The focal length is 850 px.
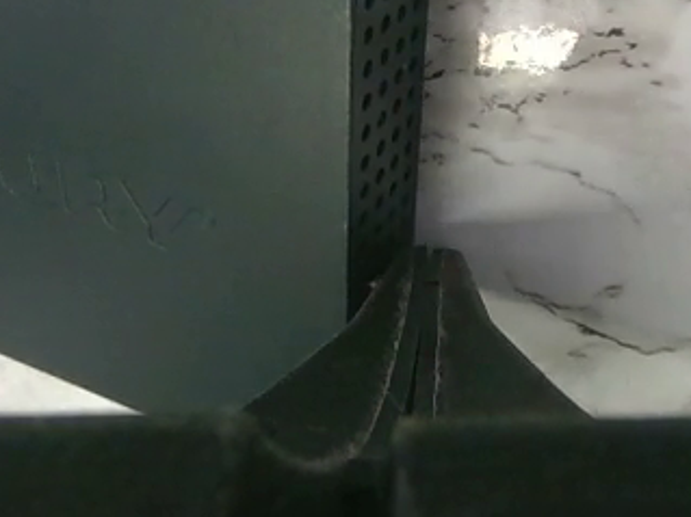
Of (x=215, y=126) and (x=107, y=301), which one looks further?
(x=107, y=301)

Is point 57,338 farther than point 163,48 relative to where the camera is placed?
Yes

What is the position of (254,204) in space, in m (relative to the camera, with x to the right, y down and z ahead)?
(-0.013, -0.008, 0.132)

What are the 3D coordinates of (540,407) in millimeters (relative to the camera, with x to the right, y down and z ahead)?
(18, 14, 81)

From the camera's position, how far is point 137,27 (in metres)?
0.12

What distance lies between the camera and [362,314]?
0.372 ft

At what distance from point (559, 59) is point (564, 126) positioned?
11 mm

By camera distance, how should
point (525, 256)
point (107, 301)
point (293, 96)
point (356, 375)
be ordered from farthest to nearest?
point (107, 301) → point (525, 256) → point (293, 96) → point (356, 375)

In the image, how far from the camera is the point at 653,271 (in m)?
0.13

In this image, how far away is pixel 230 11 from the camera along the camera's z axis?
0.12 m

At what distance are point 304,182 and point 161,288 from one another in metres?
0.04

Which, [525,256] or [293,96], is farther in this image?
[525,256]

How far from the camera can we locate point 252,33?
0.377ft

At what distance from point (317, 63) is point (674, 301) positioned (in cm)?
6.9

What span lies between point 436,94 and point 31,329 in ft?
0.32

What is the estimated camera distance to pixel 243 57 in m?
0.12

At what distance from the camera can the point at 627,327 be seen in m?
0.14

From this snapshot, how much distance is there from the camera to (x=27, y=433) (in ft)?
0.12

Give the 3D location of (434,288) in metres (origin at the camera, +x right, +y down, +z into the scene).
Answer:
(0.013, 0.004, 0.124)

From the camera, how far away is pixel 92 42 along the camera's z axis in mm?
130

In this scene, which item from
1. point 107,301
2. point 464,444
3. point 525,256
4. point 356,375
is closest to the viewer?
point 464,444

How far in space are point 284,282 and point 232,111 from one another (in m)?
0.03

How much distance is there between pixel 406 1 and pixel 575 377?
75 mm
